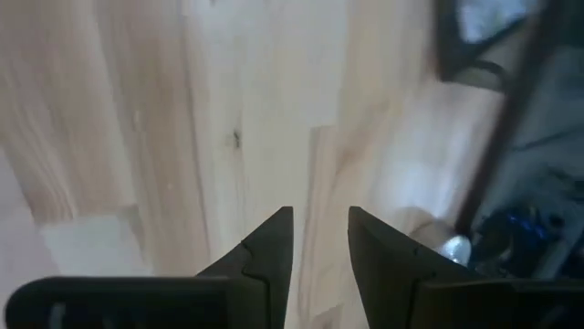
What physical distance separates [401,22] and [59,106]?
201mm

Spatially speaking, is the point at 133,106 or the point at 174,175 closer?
the point at 133,106

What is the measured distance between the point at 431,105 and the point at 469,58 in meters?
0.05

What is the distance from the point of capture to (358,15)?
17.9 centimetres

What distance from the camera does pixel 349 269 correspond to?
30.4cm

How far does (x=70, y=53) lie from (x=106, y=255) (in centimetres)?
10.7

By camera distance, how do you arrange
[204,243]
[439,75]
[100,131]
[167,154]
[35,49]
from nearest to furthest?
[35,49], [100,131], [167,154], [204,243], [439,75]

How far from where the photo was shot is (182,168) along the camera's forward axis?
16.6 cm

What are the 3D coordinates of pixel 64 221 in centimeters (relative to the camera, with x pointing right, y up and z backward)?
(-11.4, -2.8, -14.6)

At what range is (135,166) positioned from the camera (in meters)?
0.15

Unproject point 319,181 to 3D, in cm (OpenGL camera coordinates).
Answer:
(2.0, -1.2, -22.5)

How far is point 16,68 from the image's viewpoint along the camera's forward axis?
0.373 feet

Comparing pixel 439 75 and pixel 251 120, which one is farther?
pixel 439 75

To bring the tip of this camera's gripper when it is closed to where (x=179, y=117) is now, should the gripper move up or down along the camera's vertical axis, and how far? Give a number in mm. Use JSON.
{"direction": "up", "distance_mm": 44}

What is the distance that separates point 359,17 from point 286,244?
0.16 metres

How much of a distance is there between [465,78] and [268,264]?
26.9 cm

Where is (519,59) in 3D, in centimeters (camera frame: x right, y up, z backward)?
(22.4, 10.5, -28.9)

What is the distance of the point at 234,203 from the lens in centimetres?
19.4

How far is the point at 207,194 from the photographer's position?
181 millimetres

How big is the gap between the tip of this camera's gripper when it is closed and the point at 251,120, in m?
0.09

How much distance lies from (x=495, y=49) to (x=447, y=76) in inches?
2.30

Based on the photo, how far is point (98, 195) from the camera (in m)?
0.15

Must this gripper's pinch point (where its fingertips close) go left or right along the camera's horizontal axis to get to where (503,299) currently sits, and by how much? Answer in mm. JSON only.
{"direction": "right", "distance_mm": 16}

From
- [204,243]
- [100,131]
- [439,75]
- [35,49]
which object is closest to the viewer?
[35,49]

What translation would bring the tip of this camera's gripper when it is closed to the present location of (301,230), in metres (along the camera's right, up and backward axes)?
(-0.004, -0.034, -0.131)

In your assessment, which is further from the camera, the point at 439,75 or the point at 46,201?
the point at 439,75

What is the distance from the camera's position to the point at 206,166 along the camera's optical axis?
173mm
